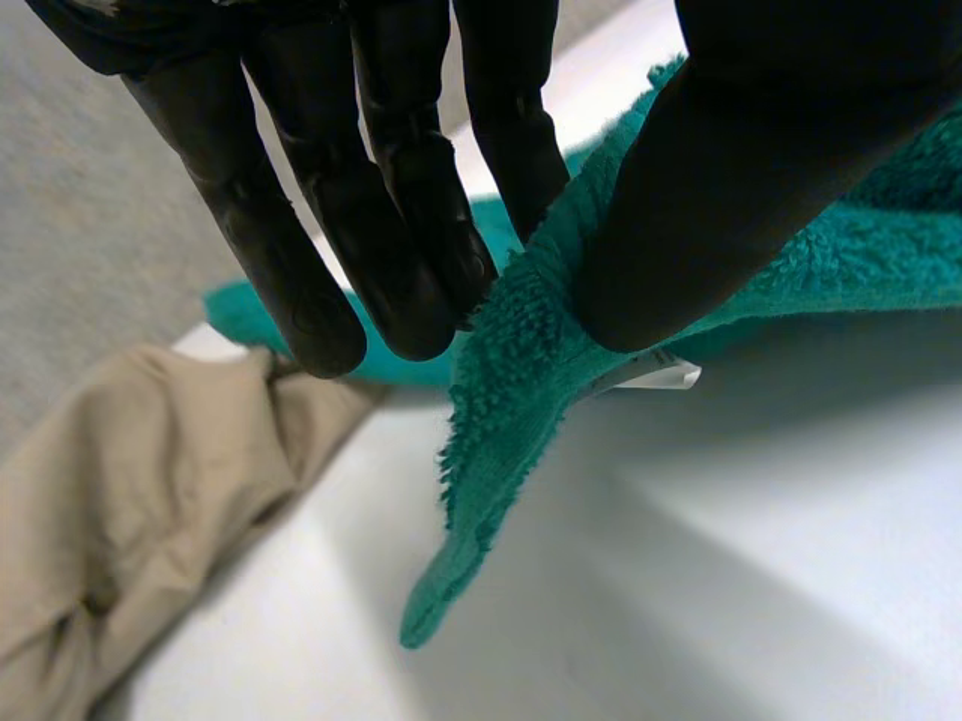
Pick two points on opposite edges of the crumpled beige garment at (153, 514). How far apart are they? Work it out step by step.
True size ≈ 8.8 cm
Opposite edges: (49, 414), (210, 570)
Size in the image = √((210 − 49)² + (570 − 414)²) = 224 px
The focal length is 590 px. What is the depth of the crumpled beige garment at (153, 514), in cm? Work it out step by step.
Depth = focal length × true size / size in the image = 590 × 8.8 / 224 = 23.2 cm
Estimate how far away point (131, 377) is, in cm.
25.9
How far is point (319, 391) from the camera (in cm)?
28.2
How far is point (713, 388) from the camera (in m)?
0.19
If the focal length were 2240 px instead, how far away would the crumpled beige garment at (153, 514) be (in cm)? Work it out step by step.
Depth = focal length × true size / size in the image = 2240 × 8.8 / 224 = 88.0 cm
